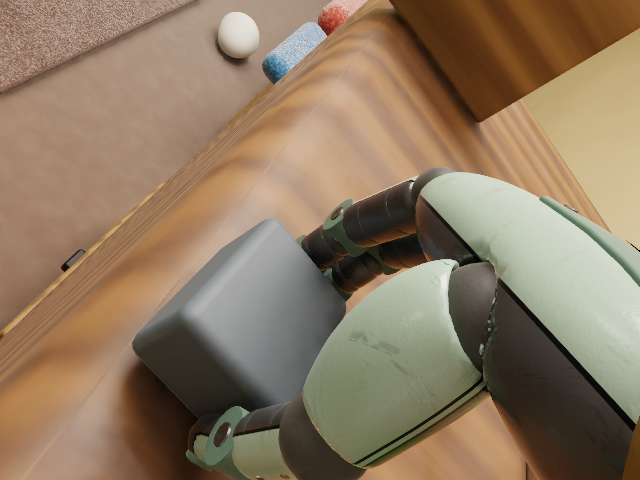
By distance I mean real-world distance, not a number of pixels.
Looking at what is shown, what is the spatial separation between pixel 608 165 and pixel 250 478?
5.216ft

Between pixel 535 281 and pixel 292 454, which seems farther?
pixel 292 454

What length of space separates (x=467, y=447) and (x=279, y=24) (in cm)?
203.9

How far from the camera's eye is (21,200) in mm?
985

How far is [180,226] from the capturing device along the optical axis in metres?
0.18

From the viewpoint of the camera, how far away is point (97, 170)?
1135 millimetres

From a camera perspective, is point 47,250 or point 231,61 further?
point 231,61

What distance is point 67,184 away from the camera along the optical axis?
3.505 ft

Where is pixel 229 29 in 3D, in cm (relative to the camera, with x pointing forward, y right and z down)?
(158.9, -29.2, -67.9)

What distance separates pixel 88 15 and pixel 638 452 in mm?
1495

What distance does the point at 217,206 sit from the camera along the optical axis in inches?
7.47

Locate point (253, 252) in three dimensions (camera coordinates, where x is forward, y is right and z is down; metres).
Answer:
(0.136, -0.018, 0.003)

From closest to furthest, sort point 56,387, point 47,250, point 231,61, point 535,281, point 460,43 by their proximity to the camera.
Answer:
1. point 535,281
2. point 56,387
3. point 460,43
4. point 47,250
5. point 231,61

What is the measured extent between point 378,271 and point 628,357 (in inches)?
4.42

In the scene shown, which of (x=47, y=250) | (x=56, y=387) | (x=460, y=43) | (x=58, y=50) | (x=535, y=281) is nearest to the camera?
(x=535, y=281)

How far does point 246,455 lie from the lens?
10.3 centimetres

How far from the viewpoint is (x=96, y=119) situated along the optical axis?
1.19 m

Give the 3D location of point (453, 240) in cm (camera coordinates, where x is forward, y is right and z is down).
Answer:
(9.0, 2.5, 0.0)

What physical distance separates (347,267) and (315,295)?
2.4 centimetres

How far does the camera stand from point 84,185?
1096 millimetres

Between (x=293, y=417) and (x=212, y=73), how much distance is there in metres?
1.62

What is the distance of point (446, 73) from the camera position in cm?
42.4
